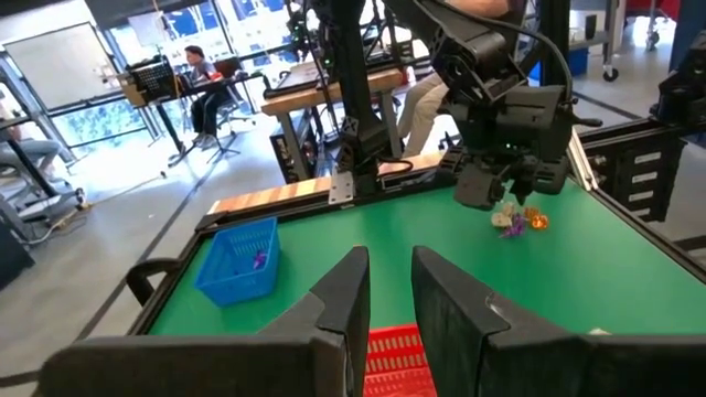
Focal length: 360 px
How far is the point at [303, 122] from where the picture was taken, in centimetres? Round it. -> 258 centimetres
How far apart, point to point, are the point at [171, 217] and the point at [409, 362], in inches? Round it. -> 119 inches
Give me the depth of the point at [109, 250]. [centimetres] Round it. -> 271 centimetres
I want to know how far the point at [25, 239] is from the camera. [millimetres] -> 3052 millimetres
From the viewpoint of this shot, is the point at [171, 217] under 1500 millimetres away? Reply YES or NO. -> NO
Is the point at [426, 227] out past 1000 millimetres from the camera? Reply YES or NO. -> NO
